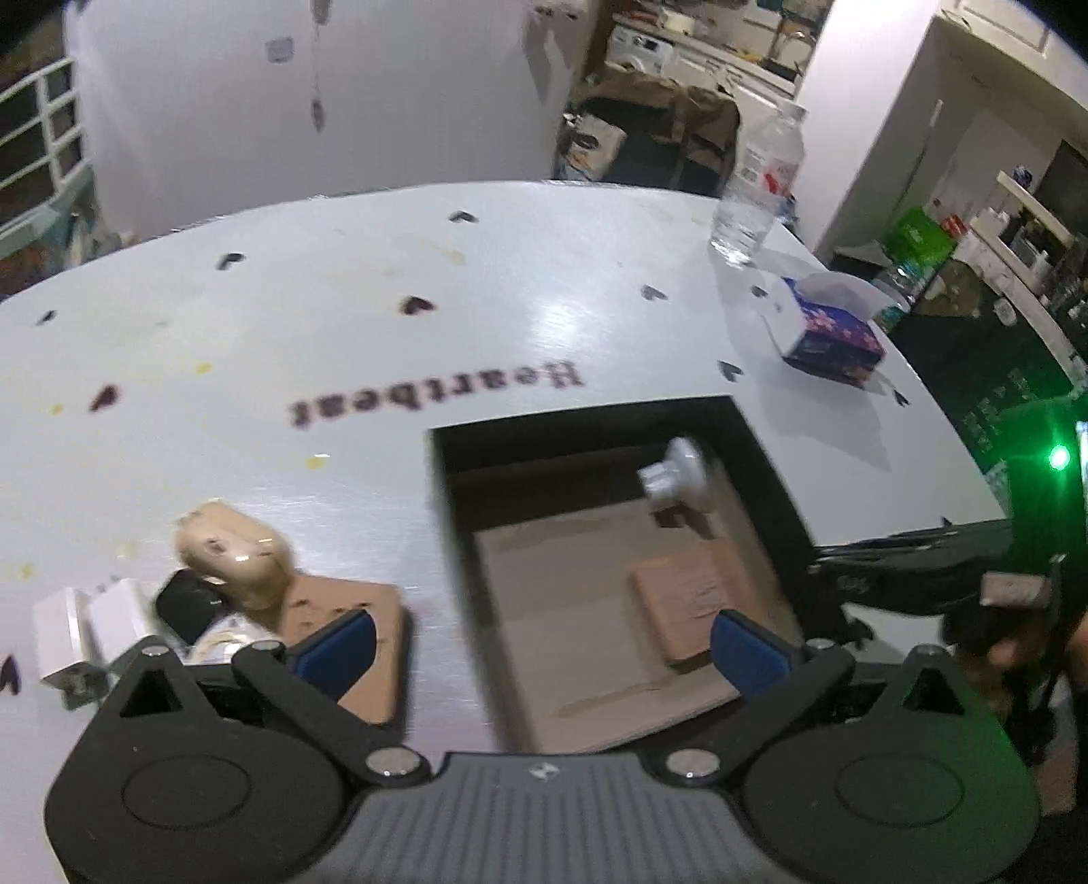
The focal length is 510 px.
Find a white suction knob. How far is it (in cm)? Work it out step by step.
Location: (678, 480)
Opposite edges: (644, 490), (706, 470)
Span in the image = sqrt((706 - 644)^2 + (490 - 470)^2) = 65 px
Physical span ≈ 4.2 cm
Depth = focal length * physical span / span in the image = 510 * 4.2 / 65 = 33.0 cm
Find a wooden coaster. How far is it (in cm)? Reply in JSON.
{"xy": [315, 602], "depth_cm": 24.6}
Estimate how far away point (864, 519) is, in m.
0.38
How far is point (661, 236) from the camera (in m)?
0.56
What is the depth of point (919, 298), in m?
1.28
